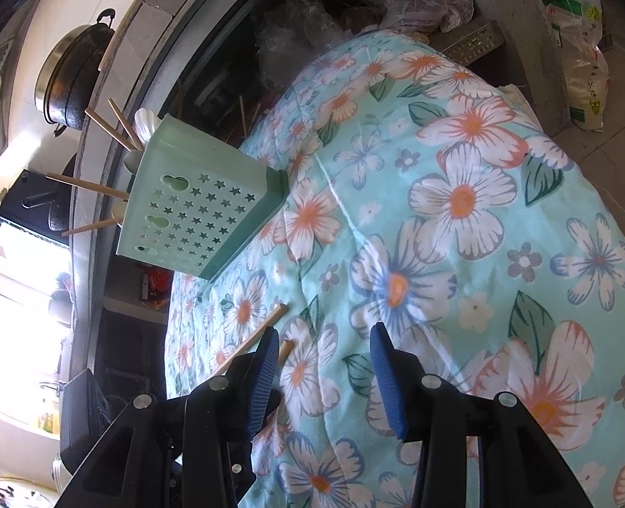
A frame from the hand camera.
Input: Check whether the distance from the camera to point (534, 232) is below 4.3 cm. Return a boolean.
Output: false
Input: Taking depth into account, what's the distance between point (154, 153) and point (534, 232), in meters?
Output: 0.259 m
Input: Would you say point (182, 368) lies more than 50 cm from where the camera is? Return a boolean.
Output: false
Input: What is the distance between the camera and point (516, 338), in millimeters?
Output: 85 mm
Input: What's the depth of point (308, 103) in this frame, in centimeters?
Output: 28.8 cm
